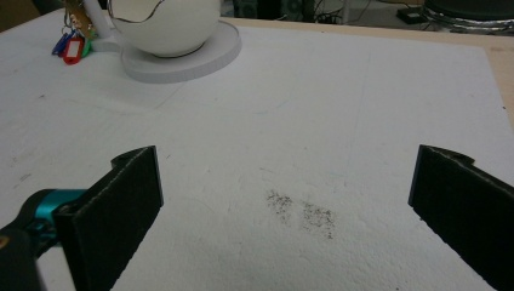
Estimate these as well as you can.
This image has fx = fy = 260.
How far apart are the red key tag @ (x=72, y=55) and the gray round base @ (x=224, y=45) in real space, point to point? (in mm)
231 mm
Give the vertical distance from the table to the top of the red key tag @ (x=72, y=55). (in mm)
20 mm
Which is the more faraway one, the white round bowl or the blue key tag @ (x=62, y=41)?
the blue key tag
